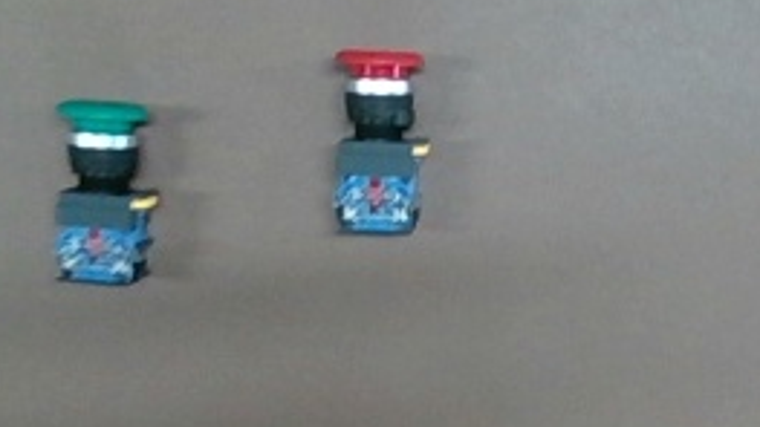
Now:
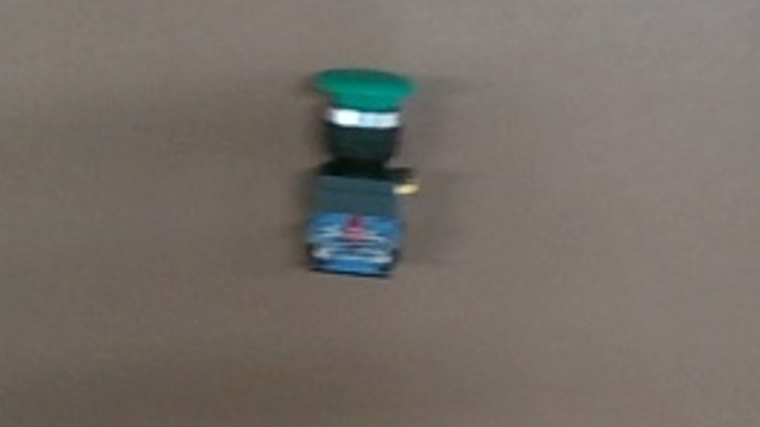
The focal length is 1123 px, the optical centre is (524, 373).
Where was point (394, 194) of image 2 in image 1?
[131, 210]
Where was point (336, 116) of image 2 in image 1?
[76, 139]
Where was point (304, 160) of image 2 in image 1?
[60, 183]
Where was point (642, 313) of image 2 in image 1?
[379, 320]
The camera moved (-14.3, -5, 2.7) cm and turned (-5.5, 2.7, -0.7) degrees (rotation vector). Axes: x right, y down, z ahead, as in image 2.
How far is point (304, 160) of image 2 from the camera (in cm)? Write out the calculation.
Match in image 1: (60, 183)
Lens distortion: small
Corrected for the turn = (60, 183) rotated by (5.5, -2.7, 0.7) degrees = (-11, 58)
Shift in x = -11 - 304 = -315 px
Pixels from centre = -11 - 524 = -535 px
Depth = (focal length * move right - pixels from centre * move ahead) / shift = (1123 * (-14.3) - (-535) * 2.7) / (-315) = (-16058.9 - (-1444.5)) / (-315) = -14614.4 / (-315) = 46.4 cm
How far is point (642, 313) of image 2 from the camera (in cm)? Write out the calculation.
Match in image 1: (379, 320)
Lens distortion: small
Corrected for the turn = (379, 320) rotated by (5.5, -2.7, 0.7) degrees = (325, 208)
Shift in x = 325 - 642 = -317 px
Pixels from centre = 325 - 524 = -199 px
Depth = (focal length * move right - pixels from centre * move ahead) / shift = (1123 * (-14.3) - (-199) * 2.7) / (-317) = (-16058.9 - (-537.3)) / (-317) = -15521.6 / (-317) = 49.0 cm
